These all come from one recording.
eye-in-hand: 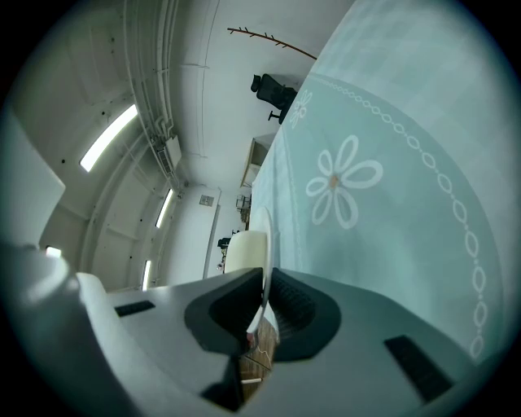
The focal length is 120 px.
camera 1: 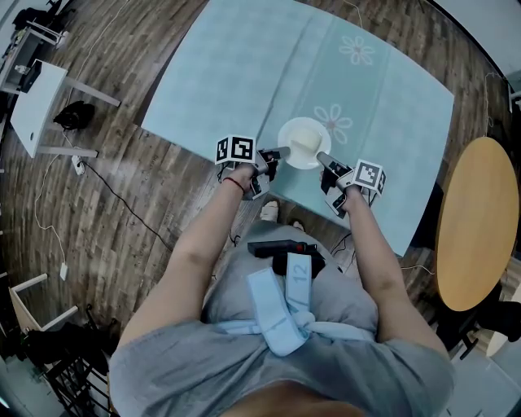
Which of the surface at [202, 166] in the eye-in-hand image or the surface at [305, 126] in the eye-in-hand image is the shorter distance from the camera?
the surface at [305, 126] in the eye-in-hand image

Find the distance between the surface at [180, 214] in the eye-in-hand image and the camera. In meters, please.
3.75 m

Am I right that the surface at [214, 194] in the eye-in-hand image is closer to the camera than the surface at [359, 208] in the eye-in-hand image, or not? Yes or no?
no

